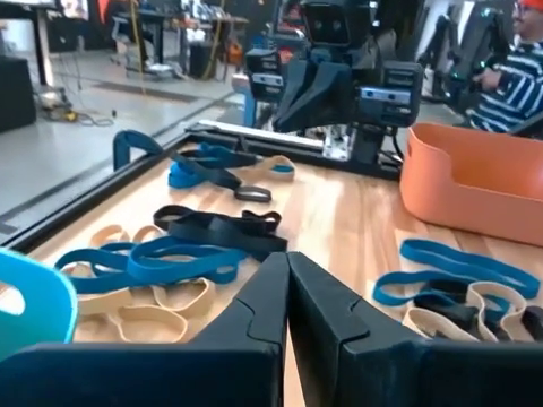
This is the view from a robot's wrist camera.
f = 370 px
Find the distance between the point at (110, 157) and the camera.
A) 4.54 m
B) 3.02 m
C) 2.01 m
B
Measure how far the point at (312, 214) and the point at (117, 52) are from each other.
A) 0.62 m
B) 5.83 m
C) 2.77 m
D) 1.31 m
B
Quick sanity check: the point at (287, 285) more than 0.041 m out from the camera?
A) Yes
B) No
A
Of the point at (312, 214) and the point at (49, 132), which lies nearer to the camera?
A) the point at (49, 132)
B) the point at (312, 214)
B
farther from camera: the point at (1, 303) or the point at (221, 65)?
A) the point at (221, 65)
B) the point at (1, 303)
A
